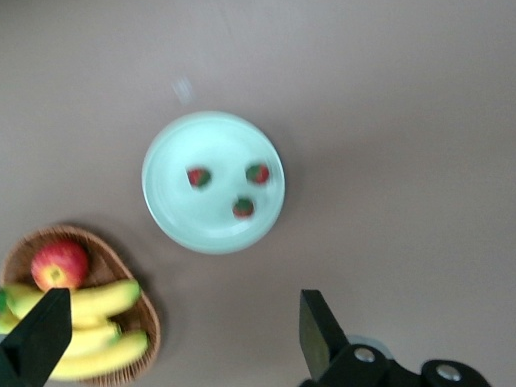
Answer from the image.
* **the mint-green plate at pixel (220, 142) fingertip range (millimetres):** 395
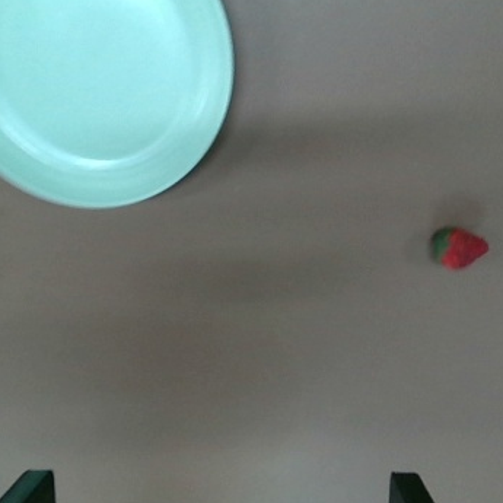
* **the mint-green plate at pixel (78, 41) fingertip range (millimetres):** 324
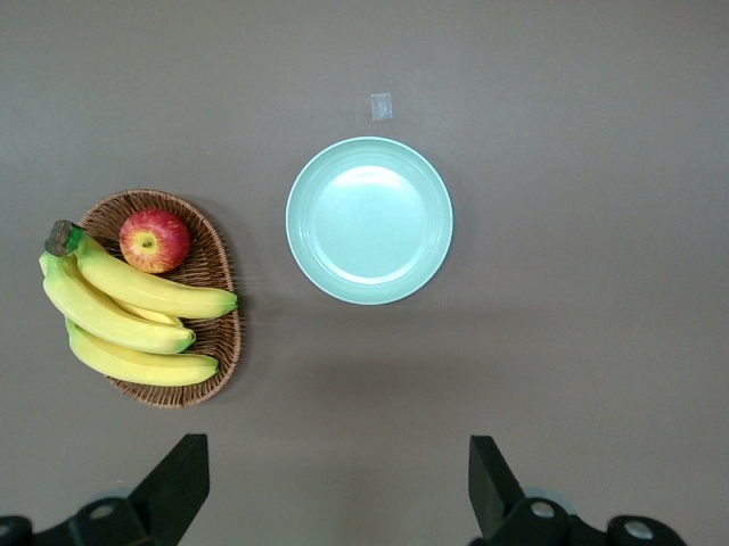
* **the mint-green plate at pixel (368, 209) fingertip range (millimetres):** 402
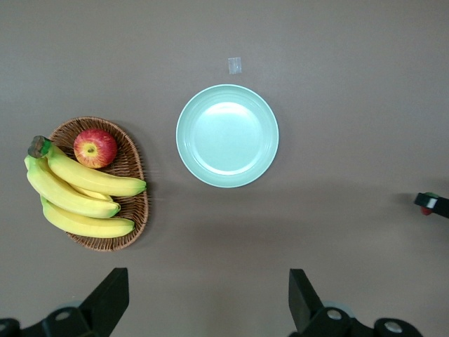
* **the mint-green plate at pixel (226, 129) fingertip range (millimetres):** 403
